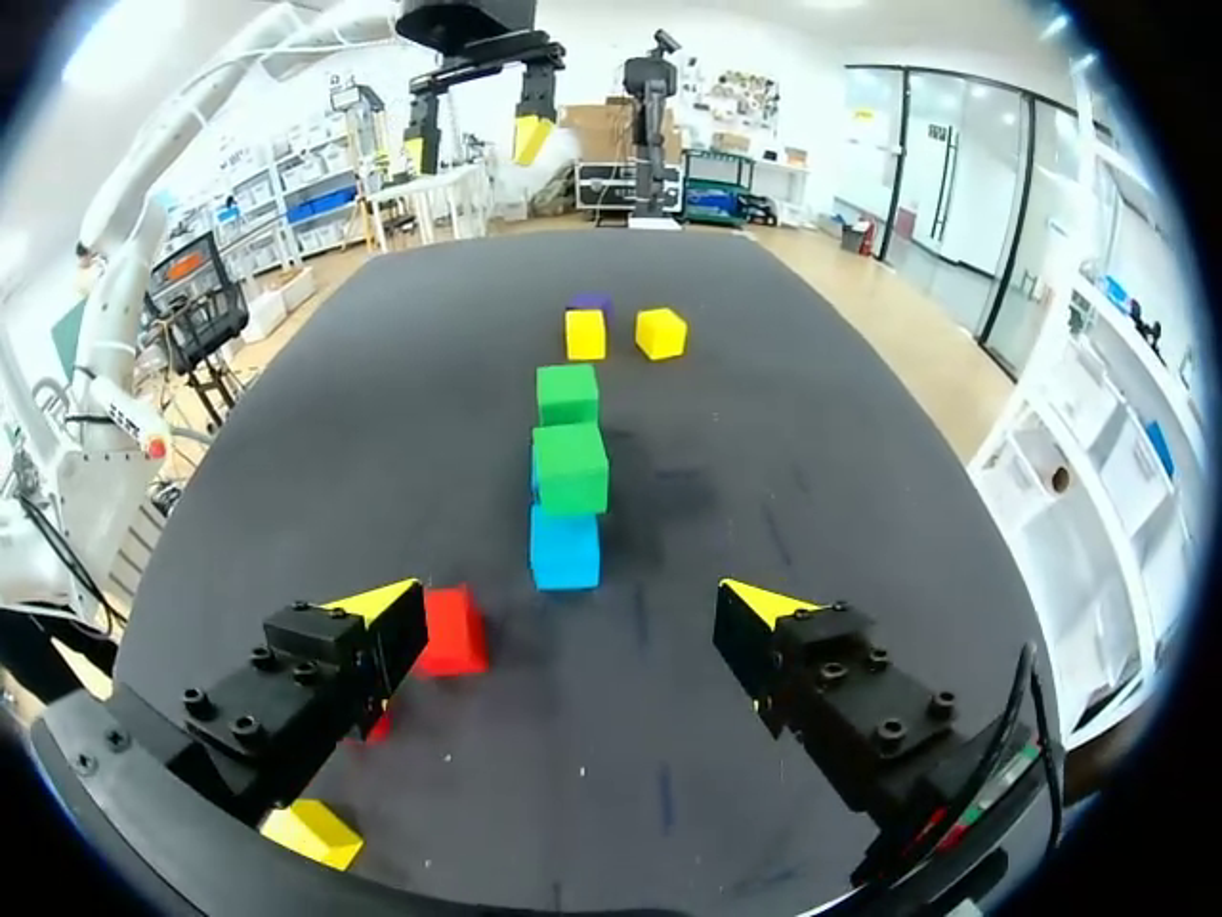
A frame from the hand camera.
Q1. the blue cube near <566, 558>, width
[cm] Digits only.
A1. 3.0

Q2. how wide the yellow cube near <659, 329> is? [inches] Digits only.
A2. 1.6

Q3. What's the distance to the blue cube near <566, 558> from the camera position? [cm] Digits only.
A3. 17.0

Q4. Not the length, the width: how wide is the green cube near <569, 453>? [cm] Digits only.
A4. 2.9

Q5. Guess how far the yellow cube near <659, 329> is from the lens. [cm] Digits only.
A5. 30.6

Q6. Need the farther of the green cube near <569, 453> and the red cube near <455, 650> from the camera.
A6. green cube

